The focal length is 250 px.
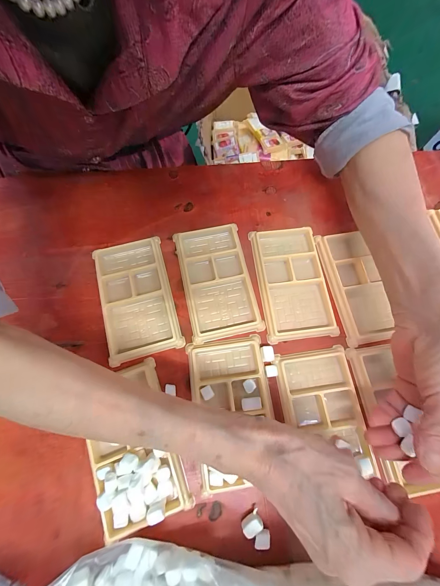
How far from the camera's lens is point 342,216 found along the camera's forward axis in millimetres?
328

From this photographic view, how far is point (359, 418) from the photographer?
0.240 meters

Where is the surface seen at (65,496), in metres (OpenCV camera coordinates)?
(-0.137, 0.181, 0.219)

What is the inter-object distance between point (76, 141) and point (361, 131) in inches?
11.38

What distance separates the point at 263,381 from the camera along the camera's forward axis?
0.249 metres

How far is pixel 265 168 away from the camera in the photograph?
344mm

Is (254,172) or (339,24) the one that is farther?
(254,172)

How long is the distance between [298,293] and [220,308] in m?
0.093

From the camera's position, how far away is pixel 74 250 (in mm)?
297

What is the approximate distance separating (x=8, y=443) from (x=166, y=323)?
0.178 metres

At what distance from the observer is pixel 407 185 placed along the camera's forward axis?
8.77 inches

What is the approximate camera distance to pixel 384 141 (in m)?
0.239

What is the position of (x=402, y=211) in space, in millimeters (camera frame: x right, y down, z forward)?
(159, -71, 214)

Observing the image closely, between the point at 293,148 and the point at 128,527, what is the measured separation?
2.974 feet

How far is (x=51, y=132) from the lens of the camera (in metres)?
0.240

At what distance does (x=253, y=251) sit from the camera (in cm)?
30.2

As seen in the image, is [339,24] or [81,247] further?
[81,247]

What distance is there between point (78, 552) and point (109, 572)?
0.034 m

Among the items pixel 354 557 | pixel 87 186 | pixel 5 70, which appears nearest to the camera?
pixel 354 557

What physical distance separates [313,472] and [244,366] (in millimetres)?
125

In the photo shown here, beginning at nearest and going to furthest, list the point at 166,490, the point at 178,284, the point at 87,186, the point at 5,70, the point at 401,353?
the point at 5,70 < the point at 401,353 < the point at 166,490 < the point at 178,284 < the point at 87,186

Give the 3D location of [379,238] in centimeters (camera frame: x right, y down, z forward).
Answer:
(14.7, -5.0, 22.7)
